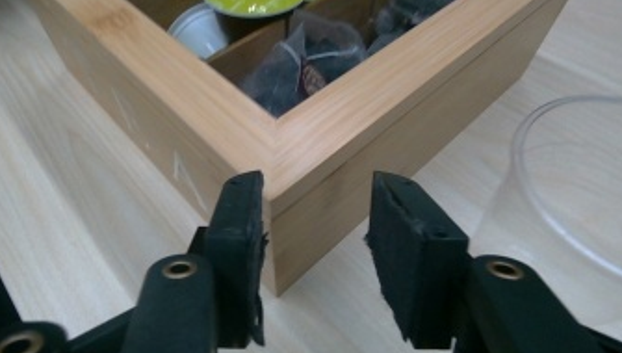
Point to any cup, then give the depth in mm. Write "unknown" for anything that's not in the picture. <604, 184>, 161 mm
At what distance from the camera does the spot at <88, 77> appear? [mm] 230
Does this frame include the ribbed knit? No
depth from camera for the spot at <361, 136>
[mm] 144
